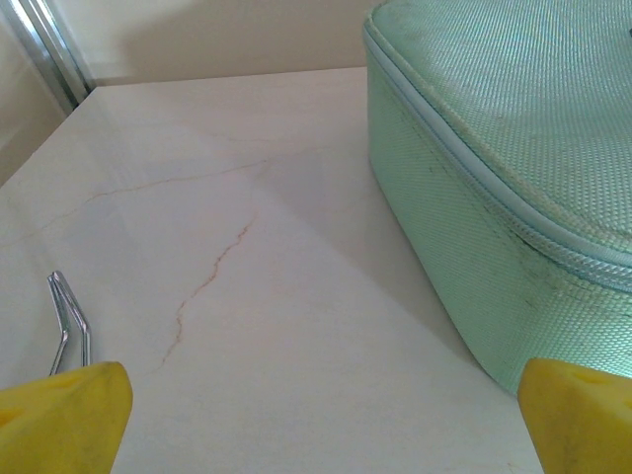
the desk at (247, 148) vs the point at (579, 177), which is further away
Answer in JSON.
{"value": "desk at (247, 148)"}
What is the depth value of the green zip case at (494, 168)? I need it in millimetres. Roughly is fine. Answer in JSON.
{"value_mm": 121}
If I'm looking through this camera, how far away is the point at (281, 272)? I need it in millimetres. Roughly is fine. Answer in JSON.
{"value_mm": 215}
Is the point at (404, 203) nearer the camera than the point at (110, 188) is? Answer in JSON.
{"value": true}
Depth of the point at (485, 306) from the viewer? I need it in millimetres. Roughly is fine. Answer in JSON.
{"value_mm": 145}
